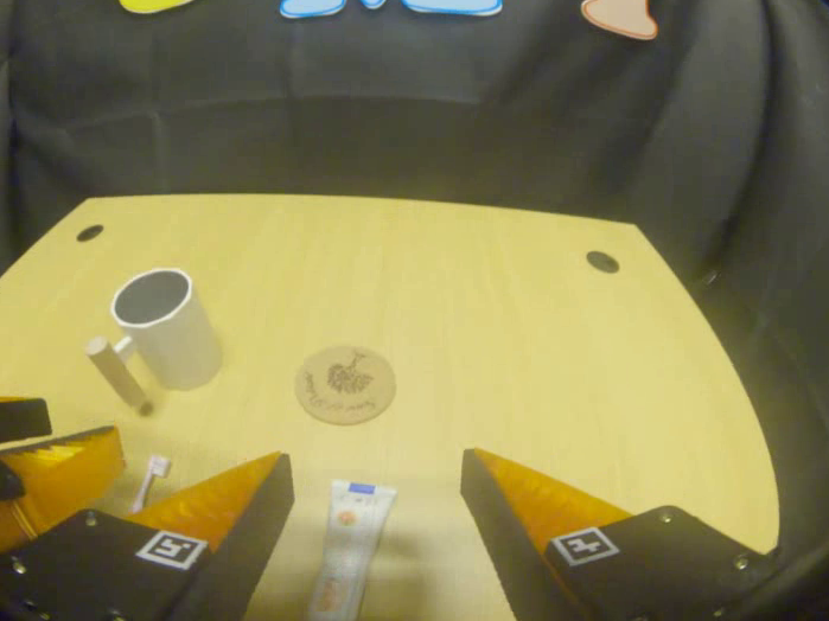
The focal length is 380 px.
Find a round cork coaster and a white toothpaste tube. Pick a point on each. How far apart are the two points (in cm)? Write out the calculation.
Round cork coaster: pixel (345, 378), depth ≈ 34.0 cm
White toothpaste tube: pixel (361, 500), depth ≈ 20.9 cm
Gap in the image plane ≈ 6.4 cm
Depth gap = 34.0 − 20.9 = 13.1 cm
Straight-line distance = √(gap in the image plane² + depth gap²) = √(6.4² + 13.1²) = 14.6 cm
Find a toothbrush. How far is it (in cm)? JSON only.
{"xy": [160, 461], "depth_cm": 24.9}
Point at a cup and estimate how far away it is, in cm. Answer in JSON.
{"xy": [155, 305], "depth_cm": 31.2}
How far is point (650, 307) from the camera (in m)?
0.430
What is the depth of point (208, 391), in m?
0.317
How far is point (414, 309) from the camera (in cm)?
42.7
